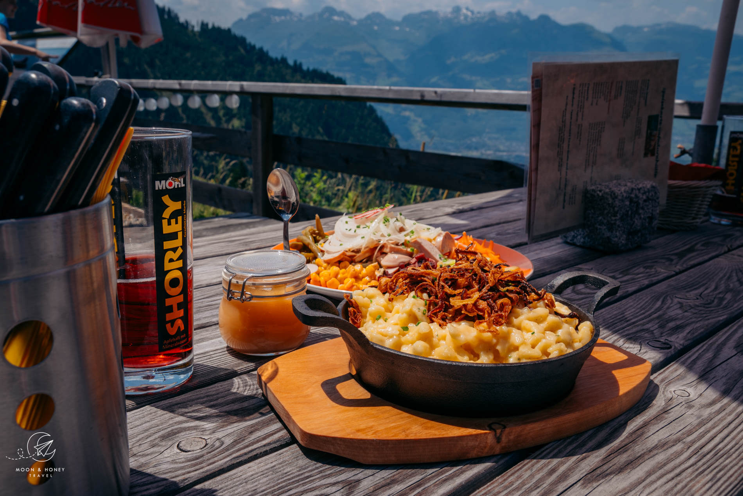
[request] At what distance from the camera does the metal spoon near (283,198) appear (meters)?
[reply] 0.756 m
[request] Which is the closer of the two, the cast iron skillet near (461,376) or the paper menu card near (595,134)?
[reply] The cast iron skillet
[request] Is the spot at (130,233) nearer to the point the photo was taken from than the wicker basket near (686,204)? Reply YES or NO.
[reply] YES
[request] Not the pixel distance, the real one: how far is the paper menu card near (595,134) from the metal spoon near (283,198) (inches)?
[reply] 17.5 in
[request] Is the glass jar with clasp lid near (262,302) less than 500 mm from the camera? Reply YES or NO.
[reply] NO
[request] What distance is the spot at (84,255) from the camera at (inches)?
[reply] 16.3 in
